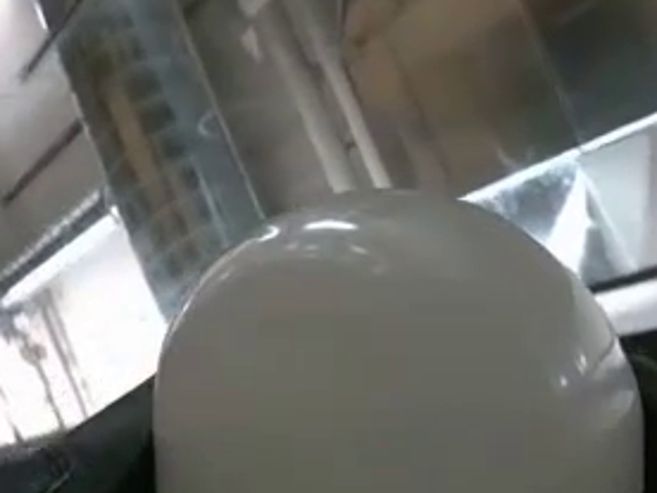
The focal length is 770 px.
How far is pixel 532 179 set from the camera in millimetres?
1530

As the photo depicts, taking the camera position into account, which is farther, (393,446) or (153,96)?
(153,96)

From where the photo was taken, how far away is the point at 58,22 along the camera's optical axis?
9.350ft

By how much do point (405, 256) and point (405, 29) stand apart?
162.9cm

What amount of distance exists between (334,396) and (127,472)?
22mm

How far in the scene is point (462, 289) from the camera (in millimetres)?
82

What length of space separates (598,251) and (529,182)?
0.190 m

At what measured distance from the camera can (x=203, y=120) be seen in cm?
281.5

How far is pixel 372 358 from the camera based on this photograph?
0.080m

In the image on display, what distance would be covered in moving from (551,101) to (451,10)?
0.288m

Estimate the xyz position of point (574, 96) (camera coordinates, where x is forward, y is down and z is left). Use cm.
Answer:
(139.2, -27.2, -44.6)

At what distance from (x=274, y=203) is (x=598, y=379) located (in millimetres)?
2740

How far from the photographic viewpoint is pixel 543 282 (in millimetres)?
85

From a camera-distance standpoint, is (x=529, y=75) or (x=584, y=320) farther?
(x=529, y=75)

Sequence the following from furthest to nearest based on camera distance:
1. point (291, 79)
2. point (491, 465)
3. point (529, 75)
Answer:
point (291, 79) > point (529, 75) > point (491, 465)

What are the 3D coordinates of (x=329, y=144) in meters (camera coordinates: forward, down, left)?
(2.547, -0.336, -0.005)

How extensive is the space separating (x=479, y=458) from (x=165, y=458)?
0.104 ft

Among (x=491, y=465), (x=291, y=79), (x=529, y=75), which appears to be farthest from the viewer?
(x=291, y=79)

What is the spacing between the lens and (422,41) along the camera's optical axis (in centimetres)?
161.5

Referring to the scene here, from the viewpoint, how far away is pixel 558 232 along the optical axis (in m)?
1.536

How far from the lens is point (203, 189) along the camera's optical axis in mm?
2737

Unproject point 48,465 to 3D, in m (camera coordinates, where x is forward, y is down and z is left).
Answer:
(0.071, 0.020, 0.026)

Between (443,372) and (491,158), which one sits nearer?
(443,372)
